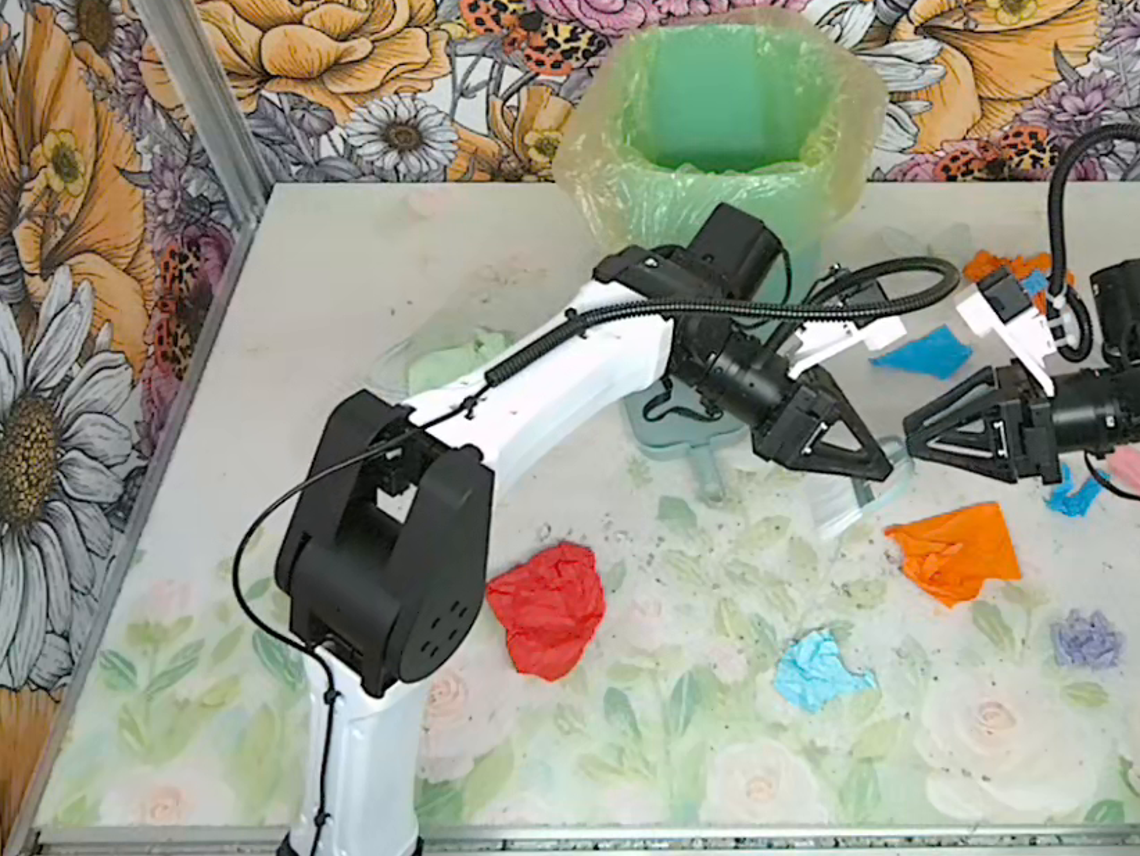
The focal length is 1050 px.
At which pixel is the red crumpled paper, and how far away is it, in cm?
(549, 604), 88.7 cm
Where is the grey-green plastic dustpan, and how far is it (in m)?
(670, 415), 0.781 m
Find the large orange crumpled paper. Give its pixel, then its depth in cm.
(978, 268), 114.3 cm
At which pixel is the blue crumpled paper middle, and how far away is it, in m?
(938, 351), 1.082 m
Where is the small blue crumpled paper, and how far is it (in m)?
(1068, 498), 0.975 m
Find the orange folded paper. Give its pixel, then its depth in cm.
(953, 555), 91.3 cm
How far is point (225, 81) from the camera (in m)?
1.132
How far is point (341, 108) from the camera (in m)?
1.173
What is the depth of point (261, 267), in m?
1.145
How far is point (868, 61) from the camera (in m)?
1.132
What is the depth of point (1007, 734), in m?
0.853
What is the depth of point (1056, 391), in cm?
75.0
